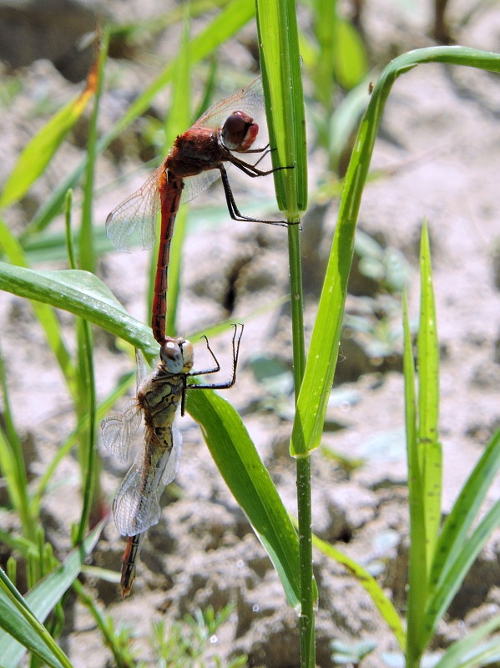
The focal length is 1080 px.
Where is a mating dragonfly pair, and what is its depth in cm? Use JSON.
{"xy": [177, 353], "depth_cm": 14.1}
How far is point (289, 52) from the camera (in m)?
0.124
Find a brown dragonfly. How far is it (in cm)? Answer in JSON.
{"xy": [154, 440], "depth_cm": 15.3}
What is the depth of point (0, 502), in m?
0.181
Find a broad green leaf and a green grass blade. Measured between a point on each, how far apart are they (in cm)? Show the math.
Broad green leaf: at (249, 483), depth: about 13.1 cm
Green grass blade: at (415, 498), depth: about 13.8 cm
Difference in the image plane: about 2.1 cm
Depth difference = 13.8 - 13.1 = 0.7 cm
Straight-line distance = sqrt(difference in the image plane^2 + depth difference^2) = sqrt(2.1^2 + 0.7^2) = 2.2 cm
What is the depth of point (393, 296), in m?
0.217
